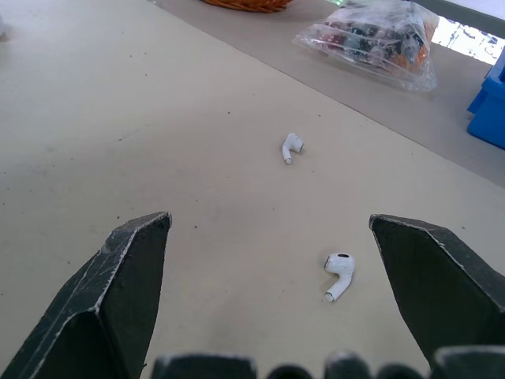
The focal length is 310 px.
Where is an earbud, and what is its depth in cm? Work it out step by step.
Position in the image: (339, 264)
Edges: (339, 253), (339, 295)
Size in pixels = 295 − 253 = 42 px
True size ≈ 2.2 cm
Distance from the camera = focal length × true size ÷ size in pixels = 310 × 2.2 ÷ 42 = 16.2 cm
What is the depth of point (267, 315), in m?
0.14
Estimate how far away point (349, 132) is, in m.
0.27
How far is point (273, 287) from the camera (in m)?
0.15
